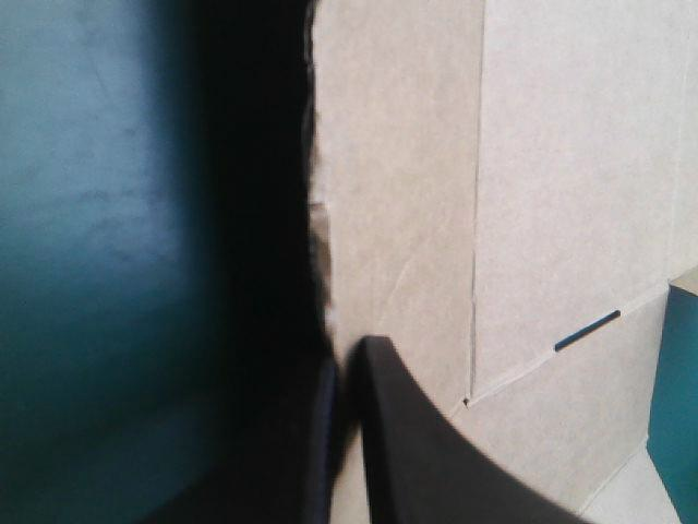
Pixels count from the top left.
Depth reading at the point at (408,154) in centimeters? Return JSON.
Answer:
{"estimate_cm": 14.4}
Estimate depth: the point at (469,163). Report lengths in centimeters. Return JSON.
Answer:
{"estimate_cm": 17.1}
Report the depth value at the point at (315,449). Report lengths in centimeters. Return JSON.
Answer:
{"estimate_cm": 7.5}
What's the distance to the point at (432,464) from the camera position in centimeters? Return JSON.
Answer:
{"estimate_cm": 7.1}
